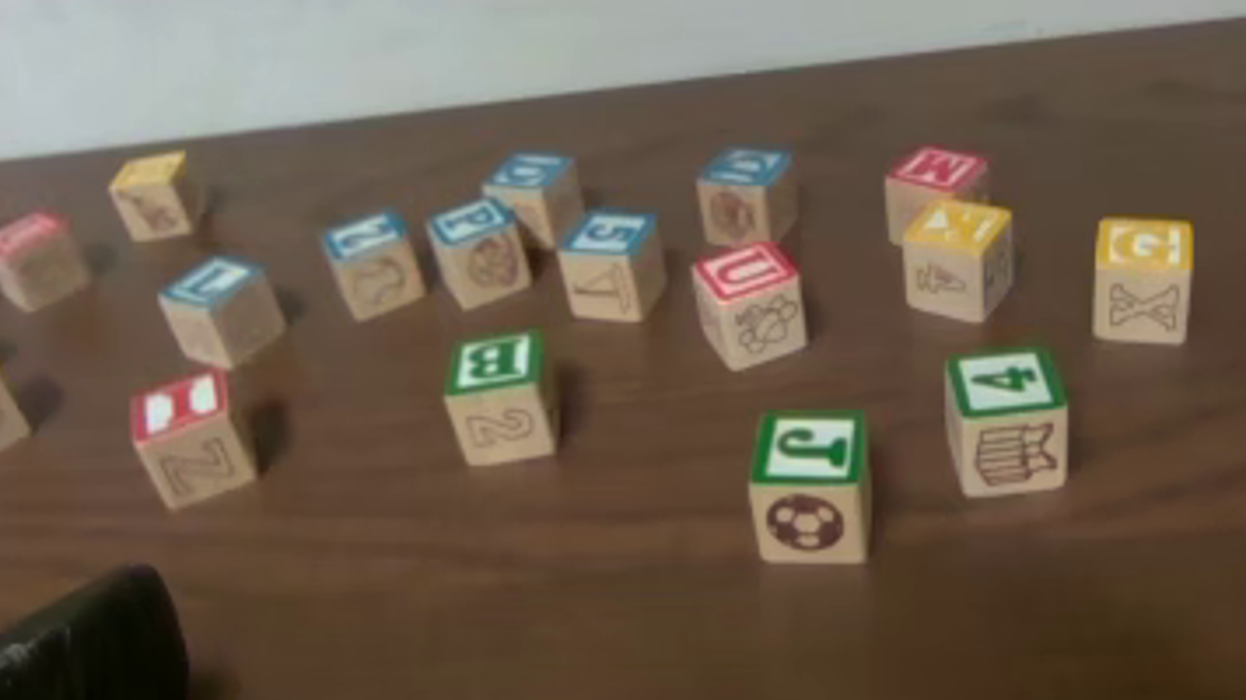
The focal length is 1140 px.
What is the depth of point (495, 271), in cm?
45.3
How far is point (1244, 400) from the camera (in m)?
0.352
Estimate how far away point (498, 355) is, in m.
0.374
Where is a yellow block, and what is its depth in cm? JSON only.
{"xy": [1139, 243], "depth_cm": 37.7}
